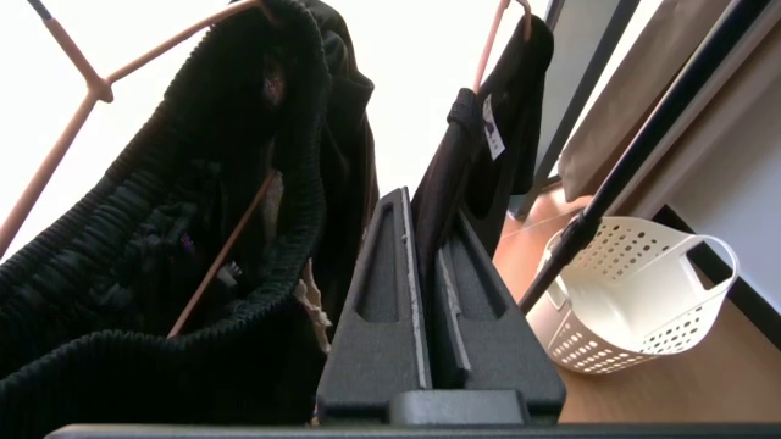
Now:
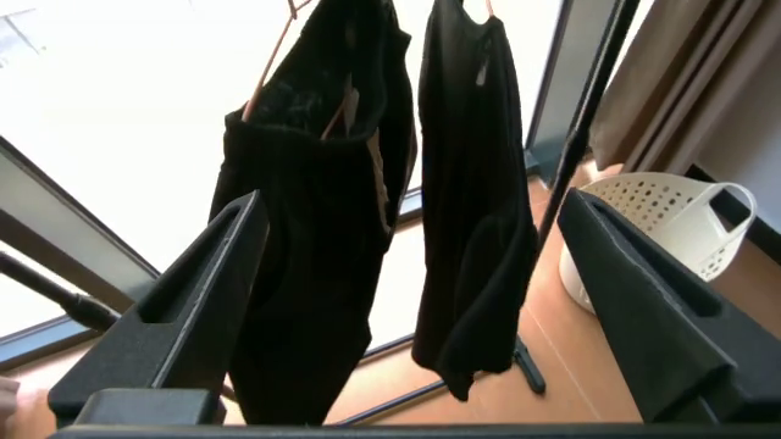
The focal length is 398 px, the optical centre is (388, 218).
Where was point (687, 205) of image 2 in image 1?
[662, 253]
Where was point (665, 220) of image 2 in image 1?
[637, 266]
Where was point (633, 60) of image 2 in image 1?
[614, 93]
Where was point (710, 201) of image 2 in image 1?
[688, 253]
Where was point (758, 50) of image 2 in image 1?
[747, 96]
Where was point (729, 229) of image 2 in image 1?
[707, 286]
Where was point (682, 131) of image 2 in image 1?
[659, 170]
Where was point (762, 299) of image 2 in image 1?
[728, 351]
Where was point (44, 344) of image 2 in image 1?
out of view
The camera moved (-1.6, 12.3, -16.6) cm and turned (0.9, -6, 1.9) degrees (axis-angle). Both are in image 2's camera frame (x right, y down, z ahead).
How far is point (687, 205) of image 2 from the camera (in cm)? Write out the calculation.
Match in image 1: (662, 253)
Lens distortion: small
Without the rotation = (662, 253) rotated by (-0.9, 6, -1.9) degrees = (730, 252)
Parallax in y = 252 - 205 = 47 px
Pixels from centre = 252 - 218 = 34 px
Depth = (focal length * move down - pixels from centre * move ahead) / parallax = (398 * 12.3 - 34 * (-16.6)) / 47 = (4895.4 - (-564.4)) / 47 = 5459.8 / 47 = 116.2 cm
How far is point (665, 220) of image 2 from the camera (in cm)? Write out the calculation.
Match in image 1: (637, 266)
Lens distortion: small
Without the rotation = (637, 266) rotated by (-0.9, 6, -1.9) degrees = (702, 267)
Parallax in y = 267 - 220 = 47 px
Pixels from centre = 267 - 218 = 49 px
Depth = (focal length * move down - pixels from centre * move ahead) / parallax = (398 * 12.3 - 49 * (-16.6)) / 47 = (4895.4 - (-813.4)) / 47 = 5708.8 / 47 = 121.5 cm
